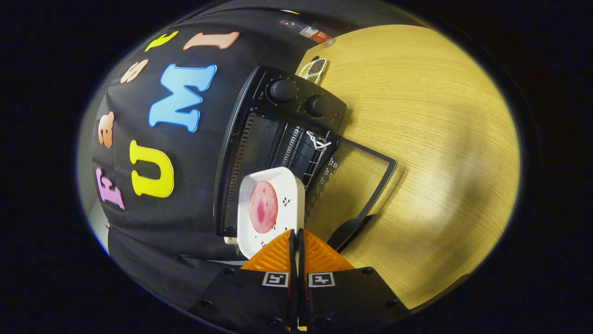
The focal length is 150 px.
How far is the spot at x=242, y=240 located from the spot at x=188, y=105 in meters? About 0.644 metres.
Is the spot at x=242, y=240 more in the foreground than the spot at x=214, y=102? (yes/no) yes
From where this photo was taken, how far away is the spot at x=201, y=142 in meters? Depth: 0.549 metres.
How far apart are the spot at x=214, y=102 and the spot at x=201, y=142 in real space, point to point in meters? ~0.205 metres
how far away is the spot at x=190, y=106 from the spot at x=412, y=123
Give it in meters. Around 0.739 metres.
